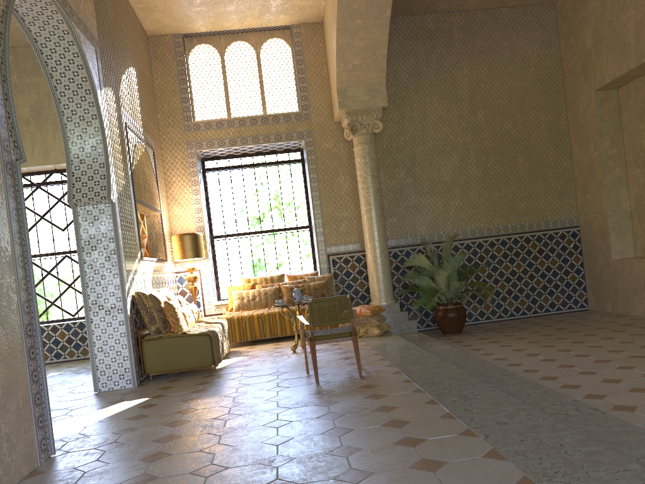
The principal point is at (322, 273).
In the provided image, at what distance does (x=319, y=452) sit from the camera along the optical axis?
503 cm

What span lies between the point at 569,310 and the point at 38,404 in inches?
529

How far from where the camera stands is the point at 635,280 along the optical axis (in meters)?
13.0

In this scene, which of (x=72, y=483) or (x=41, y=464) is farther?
(x=41, y=464)

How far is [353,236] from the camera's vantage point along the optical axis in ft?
48.0

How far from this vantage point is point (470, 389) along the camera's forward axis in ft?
21.8

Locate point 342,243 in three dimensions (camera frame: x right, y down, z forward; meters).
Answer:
(0.52, -0.78, 14.62)

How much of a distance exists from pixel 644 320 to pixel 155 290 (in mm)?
10547

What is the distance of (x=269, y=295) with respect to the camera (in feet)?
45.0

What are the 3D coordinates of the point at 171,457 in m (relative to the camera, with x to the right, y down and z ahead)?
(-1.46, 1.77, 5.36)

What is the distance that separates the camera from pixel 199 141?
14313mm

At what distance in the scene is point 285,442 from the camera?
5447 millimetres

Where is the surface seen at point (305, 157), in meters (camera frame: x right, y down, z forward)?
(-0.44, -3.06, 14.80)

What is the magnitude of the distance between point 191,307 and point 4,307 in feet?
20.6

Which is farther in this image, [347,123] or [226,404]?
[347,123]

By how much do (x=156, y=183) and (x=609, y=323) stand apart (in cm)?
1083

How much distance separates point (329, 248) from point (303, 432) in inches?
361

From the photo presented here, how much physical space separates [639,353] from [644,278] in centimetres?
431

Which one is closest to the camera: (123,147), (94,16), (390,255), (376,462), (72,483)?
(376,462)

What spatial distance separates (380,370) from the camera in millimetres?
8368

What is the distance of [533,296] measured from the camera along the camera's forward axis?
1503 cm

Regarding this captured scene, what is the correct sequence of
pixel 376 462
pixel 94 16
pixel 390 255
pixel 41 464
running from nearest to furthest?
1. pixel 376 462
2. pixel 41 464
3. pixel 94 16
4. pixel 390 255

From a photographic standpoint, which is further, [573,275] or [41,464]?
[573,275]
